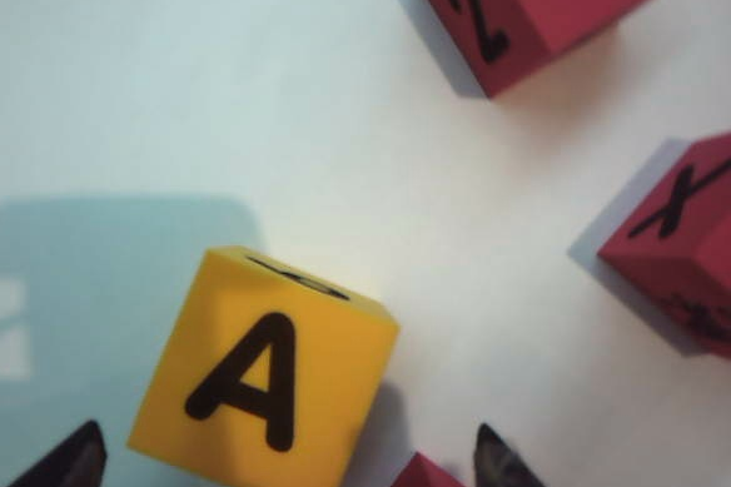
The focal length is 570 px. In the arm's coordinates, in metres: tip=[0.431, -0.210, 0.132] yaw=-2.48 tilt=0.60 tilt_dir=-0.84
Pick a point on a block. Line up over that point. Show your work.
Block: at (257, 403)
Where the gripper would land: (308, 395)
Offset right in the picture ≈ -0.012 m
Offset up in the picture ≈ -0.002 m
Picture right, in the arm's axes = (cos(yaw), sin(yaw)) = (cos(-2.48), sin(-2.48)) = (-0.789, -0.614)
Picture up, in the arm's axes = (-sin(yaw), cos(yaw)) = (0.614, -0.789)
Move = offset right · picture right + offset up · picture up = -0.012 · (-0.789, -0.614) + (-0.002) · (0.614, -0.789) = (0.008, 0.009) m
Goal = tip + move = (0.431, -0.210) + (0.008, 0.009) = (0.439, -0.201) m
Distance to move = √(0.008² + 0.009²) = 0.012 m
Lined up to begin with (within 0.02 m)? 0.012 < 0.02, so yes
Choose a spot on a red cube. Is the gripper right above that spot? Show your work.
Red cube: at (671, 247)
Where the gripper would land: (308, 395)
Offset right in the picture ≈ 0.092 m
Offset up in the picture ≈ 0.039 m
Picture right, in the arm's axes = (cos(yaw), sin(yaw)) = (cos(-2.48), sin(-2.48)) = (-0.789, -0.614)
Picture up, in the arm's axes = (-sin(yaw), cos(yaw)) = (0.614, -0.789)
Move = offset right · picture right + offset up · picture up = 0.092 · (-0.789, -0.614) + 0.039 · (0.614, -0.789) = (-0.049, -0.087) m
Goal = tip + move = (0.431, -0.210) + (-0.049, -0.087) = (0.382, -0.297) m
Distance to move = √((-0.049)² + (-0.087)²) = 0.100 m
Lined up (within 0.02 m)? 0.100 ≥ 0.02, so no
